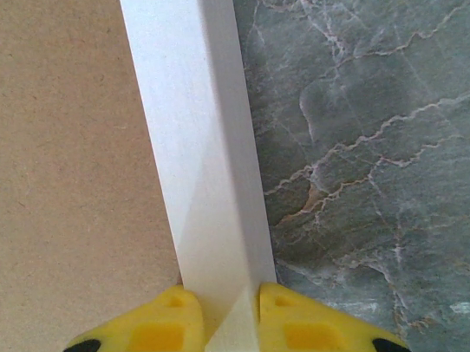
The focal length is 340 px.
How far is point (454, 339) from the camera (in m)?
0.096
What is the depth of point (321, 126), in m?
0.091
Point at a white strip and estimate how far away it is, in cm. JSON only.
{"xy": [178, 10], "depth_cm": 7.3}
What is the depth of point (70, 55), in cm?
10.7
